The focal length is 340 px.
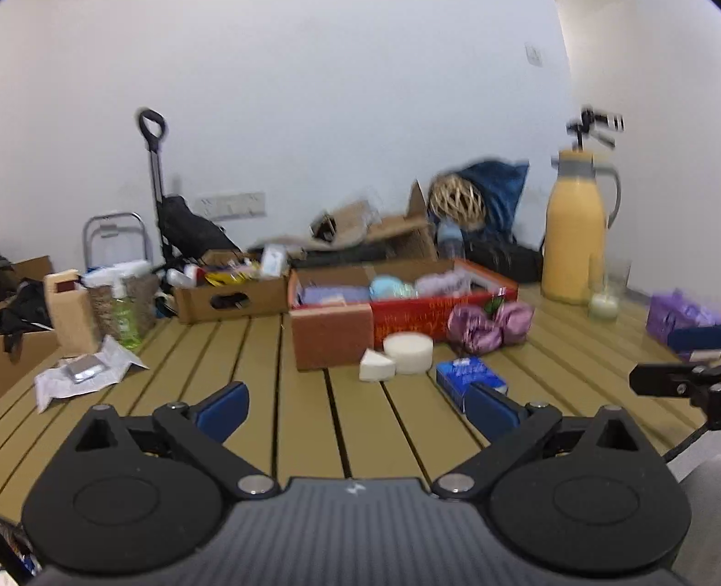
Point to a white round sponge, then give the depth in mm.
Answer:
(408,353), 383 mm

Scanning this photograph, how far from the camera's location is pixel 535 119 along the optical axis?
1.187 meters

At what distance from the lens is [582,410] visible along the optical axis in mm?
281

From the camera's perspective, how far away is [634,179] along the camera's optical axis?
148.2 cm

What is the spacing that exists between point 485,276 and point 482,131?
903 millimetres

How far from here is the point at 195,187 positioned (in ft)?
3.454

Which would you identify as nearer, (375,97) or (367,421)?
(367,421)

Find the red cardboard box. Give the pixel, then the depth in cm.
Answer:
(419, 315), 44.3 cm

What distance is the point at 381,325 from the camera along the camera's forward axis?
17.20 inches

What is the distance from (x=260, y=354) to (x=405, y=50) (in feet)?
3.918

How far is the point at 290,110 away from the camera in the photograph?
1.043 m

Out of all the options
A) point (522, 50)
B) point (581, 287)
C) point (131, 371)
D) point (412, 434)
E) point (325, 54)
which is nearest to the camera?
point (412, 434)

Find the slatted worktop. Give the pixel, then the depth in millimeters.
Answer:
[249, 361], 432 millimeters

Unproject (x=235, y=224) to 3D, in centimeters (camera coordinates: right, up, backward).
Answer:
(-43.2, 23.7, -111.3)

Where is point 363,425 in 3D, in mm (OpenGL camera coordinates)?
(2, -121, -298)

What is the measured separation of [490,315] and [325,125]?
3.025 ft

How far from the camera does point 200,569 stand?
0.034 meters

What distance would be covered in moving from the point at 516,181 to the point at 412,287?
2.311 feet

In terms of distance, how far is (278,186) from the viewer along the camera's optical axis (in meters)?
1.107

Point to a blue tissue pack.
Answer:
(469,377)

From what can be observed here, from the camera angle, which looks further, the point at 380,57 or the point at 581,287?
the point at 380,57
